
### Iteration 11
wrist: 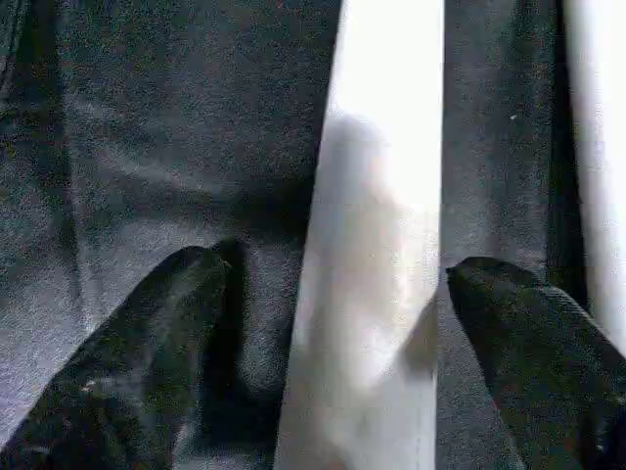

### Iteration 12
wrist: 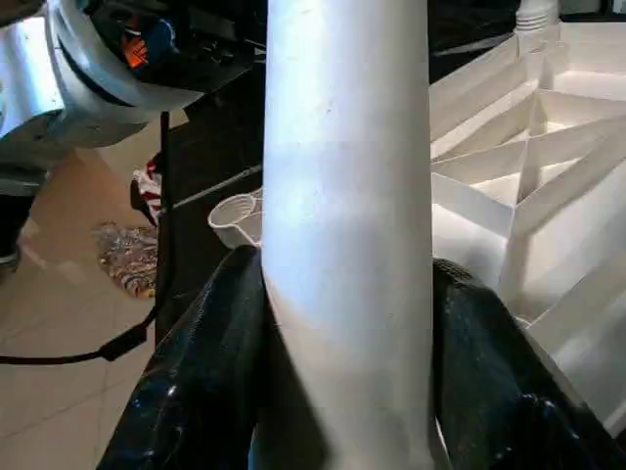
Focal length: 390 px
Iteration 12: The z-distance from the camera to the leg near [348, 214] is 81 millimeters.
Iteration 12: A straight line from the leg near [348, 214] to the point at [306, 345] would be 29 millimeters long.
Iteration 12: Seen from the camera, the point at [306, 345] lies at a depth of 82 millimeters.
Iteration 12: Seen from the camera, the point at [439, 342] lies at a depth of 87 millimeters.
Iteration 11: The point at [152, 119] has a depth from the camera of 113 millimeters.
